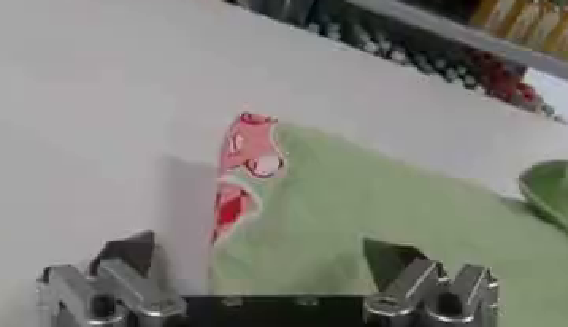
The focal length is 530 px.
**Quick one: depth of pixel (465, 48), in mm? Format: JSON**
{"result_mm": 1657}

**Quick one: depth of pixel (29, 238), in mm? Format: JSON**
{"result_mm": 196}

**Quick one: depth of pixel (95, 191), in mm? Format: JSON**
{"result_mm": 233}

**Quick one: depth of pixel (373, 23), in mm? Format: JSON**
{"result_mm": 1552}

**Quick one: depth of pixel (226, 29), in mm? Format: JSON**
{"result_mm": 478}

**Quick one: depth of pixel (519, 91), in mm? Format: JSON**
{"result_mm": 1656}

